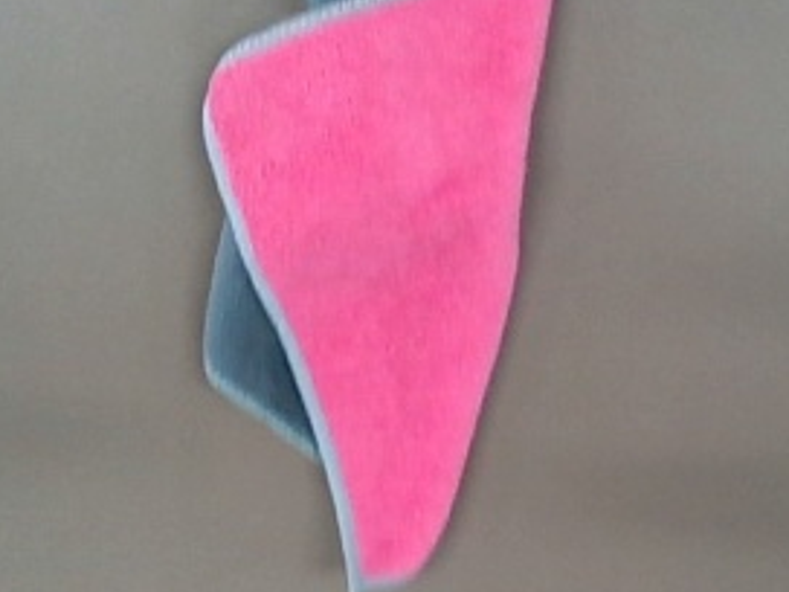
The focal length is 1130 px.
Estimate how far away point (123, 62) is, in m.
0.434
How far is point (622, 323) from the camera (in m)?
0.462
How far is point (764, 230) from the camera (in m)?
0.449
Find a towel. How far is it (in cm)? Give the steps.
Location: (366, 123)
Edges: (214, 165), (522, 207)
Span in the image = √((522 − 214)² + (207 − 165)²) = 311 px
True span ≈ 12.0 cm
Distance from the camera = focal length × true span ÷ span in the image = 1130 × 12.0 ÷ 311 = 43.6 cm
